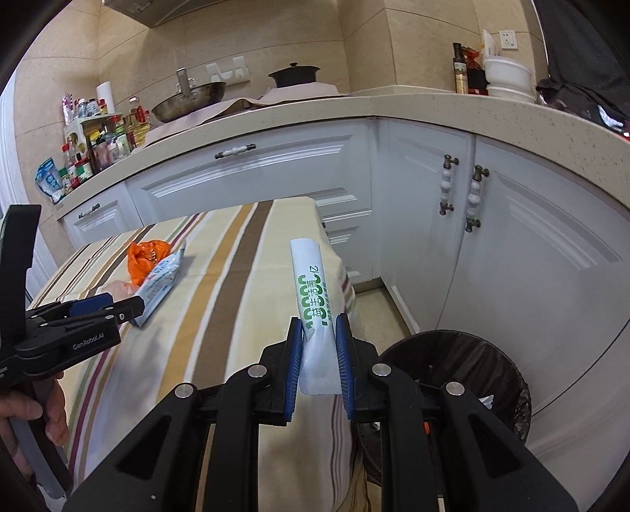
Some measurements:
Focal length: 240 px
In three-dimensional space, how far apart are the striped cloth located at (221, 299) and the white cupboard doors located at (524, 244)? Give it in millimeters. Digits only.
398
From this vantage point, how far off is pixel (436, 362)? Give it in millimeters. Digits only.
371
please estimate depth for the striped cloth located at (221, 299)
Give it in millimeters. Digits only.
225
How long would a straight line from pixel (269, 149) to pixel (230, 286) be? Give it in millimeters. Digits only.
514
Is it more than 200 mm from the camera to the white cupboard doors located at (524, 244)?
Yes.
